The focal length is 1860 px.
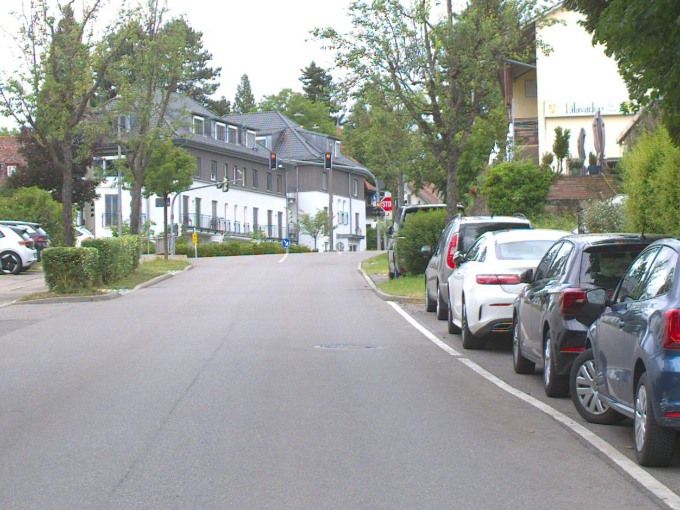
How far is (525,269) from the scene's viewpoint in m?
21.5

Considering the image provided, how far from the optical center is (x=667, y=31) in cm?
1843

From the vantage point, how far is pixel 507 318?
21.5 meters

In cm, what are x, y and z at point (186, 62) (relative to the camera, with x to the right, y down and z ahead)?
(-442, -552, 5354)

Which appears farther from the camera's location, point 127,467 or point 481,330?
point 481,330

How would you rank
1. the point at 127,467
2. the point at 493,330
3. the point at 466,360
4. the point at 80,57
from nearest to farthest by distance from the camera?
1. the point at 127,467
2. the point at 466,360
3. the point at 493,330
4. the point at 80,57

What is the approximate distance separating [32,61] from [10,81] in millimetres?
1056

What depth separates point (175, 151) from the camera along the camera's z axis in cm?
6584

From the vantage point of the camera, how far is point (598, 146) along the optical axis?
62136mm

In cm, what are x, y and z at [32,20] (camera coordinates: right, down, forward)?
(-636, -482, 3838)

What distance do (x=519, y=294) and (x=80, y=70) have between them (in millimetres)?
18383

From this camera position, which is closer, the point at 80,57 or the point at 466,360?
the point at 466,360

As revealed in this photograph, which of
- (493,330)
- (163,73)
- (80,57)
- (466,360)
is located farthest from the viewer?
(163,73)

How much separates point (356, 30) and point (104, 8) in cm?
541

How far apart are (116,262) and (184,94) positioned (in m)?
11.4

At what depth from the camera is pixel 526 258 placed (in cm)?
2170

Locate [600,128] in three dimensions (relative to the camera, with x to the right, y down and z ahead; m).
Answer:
(8.69, -4.17, 62.21)

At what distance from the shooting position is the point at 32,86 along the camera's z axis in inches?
1523

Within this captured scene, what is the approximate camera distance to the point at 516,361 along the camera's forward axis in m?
20.2

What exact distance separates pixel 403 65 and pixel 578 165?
31841 millimetres

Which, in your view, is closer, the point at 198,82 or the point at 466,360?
the point at 466,360

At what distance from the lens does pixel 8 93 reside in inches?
1507

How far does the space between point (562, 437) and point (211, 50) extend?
139 feet
